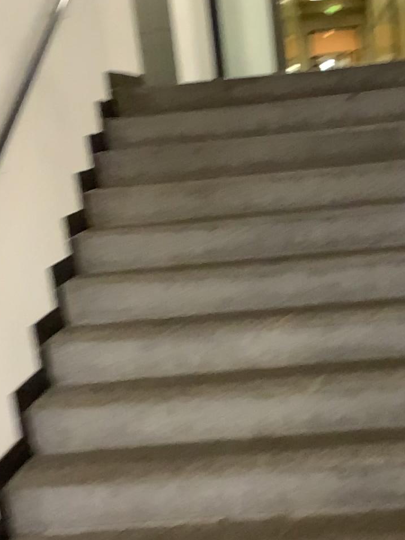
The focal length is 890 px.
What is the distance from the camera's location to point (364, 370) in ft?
10.4

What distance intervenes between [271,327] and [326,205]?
85cm

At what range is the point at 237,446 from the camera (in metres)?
2.97

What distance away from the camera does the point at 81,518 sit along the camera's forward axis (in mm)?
2828

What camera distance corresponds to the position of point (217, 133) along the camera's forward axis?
4.64 metres

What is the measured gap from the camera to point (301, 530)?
2698 millimetres

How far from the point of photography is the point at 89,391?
3.26m

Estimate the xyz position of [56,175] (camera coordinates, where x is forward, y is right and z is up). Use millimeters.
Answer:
(3904, -619, 399)

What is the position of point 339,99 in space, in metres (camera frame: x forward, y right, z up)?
(4.74, 0.73, 0.90)

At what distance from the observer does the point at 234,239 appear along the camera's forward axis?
3.87 m

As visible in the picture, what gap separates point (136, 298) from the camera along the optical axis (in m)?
3.65

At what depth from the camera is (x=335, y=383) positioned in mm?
3119

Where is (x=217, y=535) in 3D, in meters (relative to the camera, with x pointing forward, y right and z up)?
(2.71, 0.04, -0.81)
